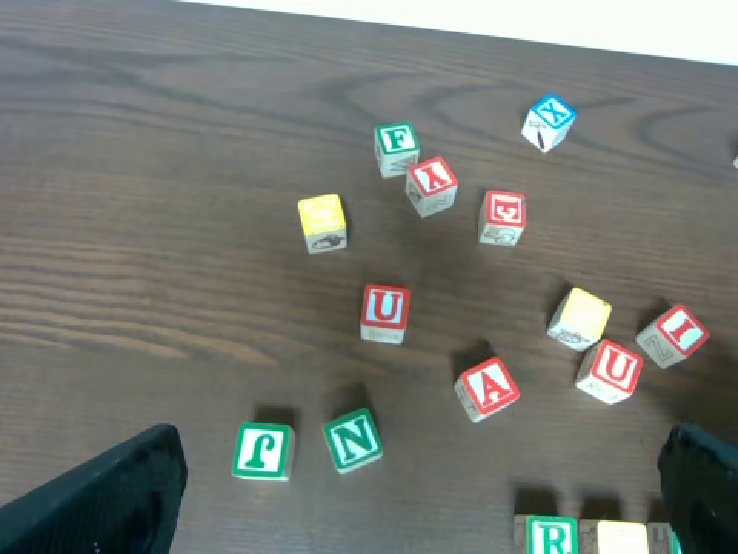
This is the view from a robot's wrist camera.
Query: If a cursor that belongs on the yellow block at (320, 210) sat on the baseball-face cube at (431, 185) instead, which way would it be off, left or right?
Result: right
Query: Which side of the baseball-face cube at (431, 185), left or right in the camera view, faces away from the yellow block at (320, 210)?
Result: right
